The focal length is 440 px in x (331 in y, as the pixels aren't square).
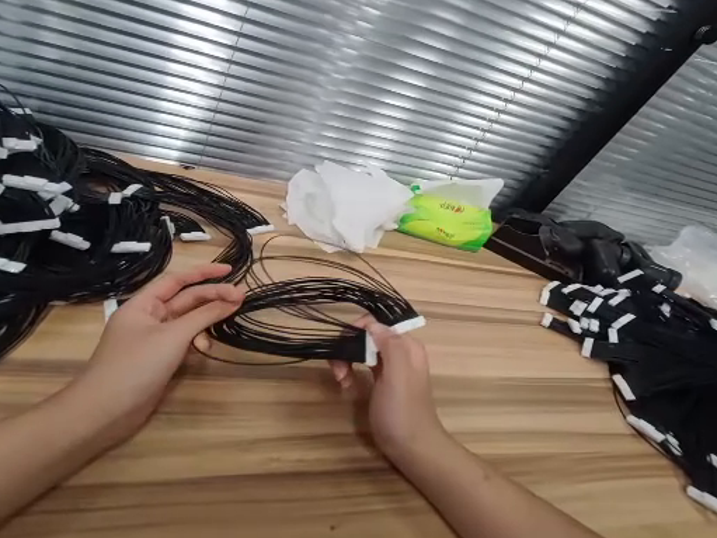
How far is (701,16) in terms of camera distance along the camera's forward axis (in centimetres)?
46.8

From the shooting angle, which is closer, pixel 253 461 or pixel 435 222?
pixel 253 461

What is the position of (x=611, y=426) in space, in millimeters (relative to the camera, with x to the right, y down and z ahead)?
(239, 187, 459)

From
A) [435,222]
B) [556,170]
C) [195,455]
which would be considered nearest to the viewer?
[195,455]

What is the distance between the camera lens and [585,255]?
689mm

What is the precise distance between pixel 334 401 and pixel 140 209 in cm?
27.8

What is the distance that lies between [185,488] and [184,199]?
34.2 centimetres

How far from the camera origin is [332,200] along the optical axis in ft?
1.698

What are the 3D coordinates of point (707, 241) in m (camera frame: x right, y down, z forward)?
(0.681, -0.072, 0.835)

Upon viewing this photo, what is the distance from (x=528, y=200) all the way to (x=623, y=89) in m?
0.277

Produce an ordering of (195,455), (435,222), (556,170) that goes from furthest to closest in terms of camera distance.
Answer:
(556,170), (435,222), (195,455)

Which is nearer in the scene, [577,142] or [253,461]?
[253,461]

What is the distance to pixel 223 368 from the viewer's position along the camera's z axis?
362 millimetres

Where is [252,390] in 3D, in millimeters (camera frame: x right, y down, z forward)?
(-75, 110, 360)

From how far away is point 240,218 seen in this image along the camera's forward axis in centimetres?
49.7

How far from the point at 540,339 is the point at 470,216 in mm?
222

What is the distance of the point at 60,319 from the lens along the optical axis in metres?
0.351

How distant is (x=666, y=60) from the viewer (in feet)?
1.695

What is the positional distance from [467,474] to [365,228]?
310mm

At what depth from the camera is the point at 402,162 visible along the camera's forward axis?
19.171 feet

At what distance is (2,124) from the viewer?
276mm

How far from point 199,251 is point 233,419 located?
20.6cm
